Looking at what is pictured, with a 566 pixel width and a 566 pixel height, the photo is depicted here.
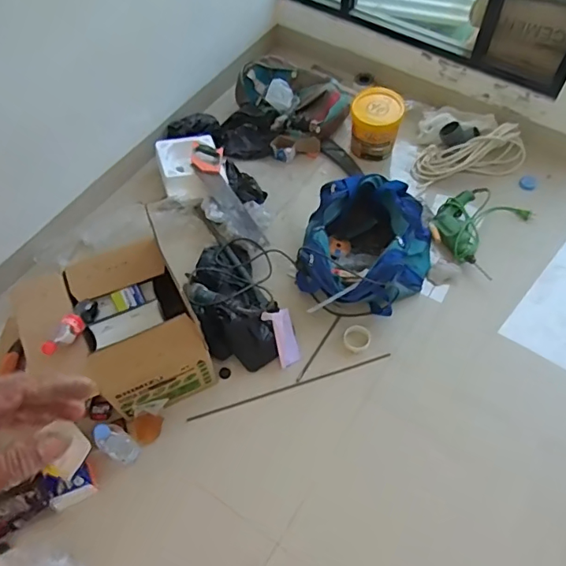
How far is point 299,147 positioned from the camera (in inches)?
72.86

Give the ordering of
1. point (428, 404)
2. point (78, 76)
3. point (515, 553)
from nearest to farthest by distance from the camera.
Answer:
point (515, 553), point (428, 404), point (78, 76)

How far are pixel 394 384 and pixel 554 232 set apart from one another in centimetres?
86.7

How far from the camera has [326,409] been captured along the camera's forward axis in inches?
54.74

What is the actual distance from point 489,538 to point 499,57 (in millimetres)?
1534

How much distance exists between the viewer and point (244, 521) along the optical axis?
4.273 feet

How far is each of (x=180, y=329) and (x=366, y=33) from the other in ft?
4.66

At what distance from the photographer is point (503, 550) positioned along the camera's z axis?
1269 mm

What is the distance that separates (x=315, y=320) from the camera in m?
1.52

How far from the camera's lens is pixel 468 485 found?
140.5cm

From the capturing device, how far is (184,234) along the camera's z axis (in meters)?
1.68

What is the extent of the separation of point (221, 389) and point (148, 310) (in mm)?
316

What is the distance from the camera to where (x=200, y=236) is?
5.513 ft

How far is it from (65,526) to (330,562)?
674 millimetres

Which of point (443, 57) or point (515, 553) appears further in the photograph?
point (443, 57)

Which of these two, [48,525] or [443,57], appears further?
[443,57]

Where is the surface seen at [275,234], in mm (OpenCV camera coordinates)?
(-25, -162, 1697)

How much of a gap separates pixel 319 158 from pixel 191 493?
1.20 metres

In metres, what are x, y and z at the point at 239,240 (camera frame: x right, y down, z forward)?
(-0.140, -0.138, 1.622)

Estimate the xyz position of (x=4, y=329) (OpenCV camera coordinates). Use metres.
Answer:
(-0.817, 0.137, 1.484)

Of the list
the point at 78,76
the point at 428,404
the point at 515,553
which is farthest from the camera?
the point at 78,76

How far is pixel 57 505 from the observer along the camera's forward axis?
126.2 centimetres
